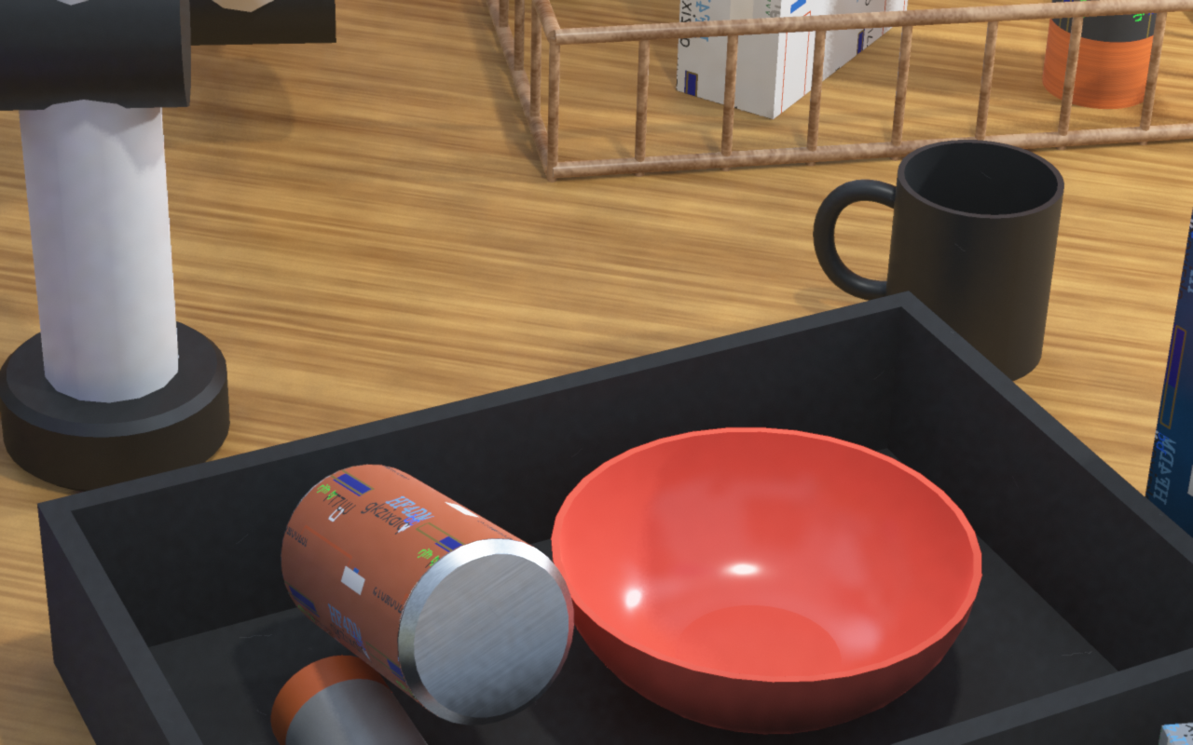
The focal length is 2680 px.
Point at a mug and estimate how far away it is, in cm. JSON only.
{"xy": [961, 250], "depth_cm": 117.9}
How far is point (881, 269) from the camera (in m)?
1.30
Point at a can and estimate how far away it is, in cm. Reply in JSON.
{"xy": [428, 593], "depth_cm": 89.8}
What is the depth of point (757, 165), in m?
1.39
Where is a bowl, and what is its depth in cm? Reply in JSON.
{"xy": [765, 575], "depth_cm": 107.2}
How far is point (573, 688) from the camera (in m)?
1.02
